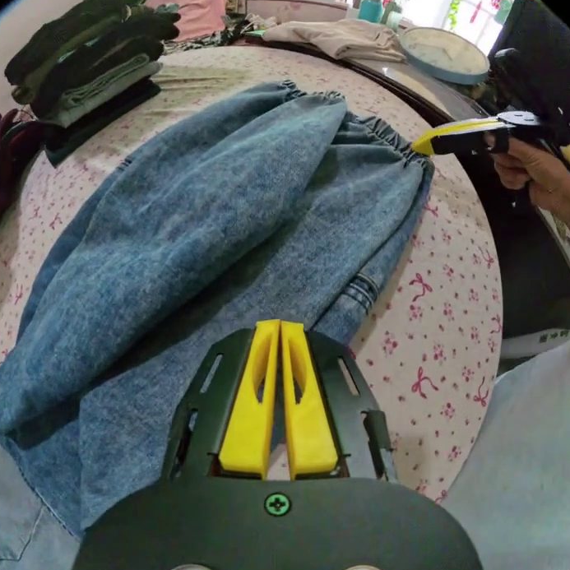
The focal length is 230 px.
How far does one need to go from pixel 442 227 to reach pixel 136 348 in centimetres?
37.2

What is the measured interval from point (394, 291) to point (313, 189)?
0.427 ft

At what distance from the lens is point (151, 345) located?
0.16 metres

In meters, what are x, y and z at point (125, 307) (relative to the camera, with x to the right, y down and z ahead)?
(-0.118, 0.012, 0.147)

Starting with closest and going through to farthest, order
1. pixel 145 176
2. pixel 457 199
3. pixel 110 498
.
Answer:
pixel 110 498
pixel 145 176
pixel 457 199

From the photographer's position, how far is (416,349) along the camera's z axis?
20.5 centimetres

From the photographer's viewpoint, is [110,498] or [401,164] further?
[401,164]

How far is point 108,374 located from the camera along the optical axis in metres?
0.15

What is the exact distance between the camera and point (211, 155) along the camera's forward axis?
22.3 cm

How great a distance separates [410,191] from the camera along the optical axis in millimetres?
231

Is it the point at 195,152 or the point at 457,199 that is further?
the point at 457,199

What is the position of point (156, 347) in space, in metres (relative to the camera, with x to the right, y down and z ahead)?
(-0.102, 0.046, 0.162)

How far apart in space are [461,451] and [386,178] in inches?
12.31

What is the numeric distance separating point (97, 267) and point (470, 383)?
1.314 feet

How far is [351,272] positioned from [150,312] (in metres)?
0.16

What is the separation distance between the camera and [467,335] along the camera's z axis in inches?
8.49

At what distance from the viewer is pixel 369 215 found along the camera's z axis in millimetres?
211

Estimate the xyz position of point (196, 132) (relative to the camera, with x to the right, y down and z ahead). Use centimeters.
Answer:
(-10.2, -18.6, 23.7)

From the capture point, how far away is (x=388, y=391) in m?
0.19

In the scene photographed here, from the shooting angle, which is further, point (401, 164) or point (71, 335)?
point (401, 164)

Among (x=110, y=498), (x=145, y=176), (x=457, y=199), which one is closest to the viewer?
(x=110, y=498)

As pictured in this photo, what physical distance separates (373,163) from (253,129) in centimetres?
14.2

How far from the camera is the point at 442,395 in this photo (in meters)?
0.19
